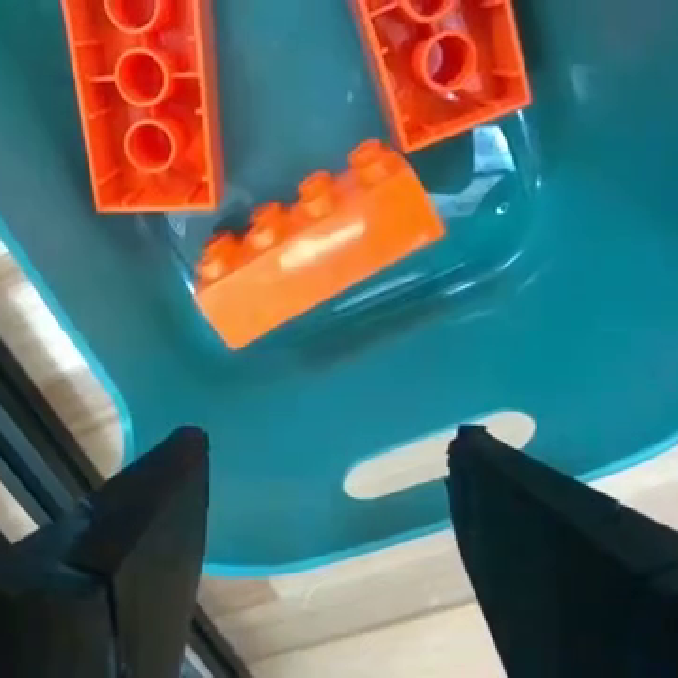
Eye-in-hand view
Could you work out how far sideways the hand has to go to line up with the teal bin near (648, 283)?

About 73 mm right, I think.

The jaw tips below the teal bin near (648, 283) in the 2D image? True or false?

True.

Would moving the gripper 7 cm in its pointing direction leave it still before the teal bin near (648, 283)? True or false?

False

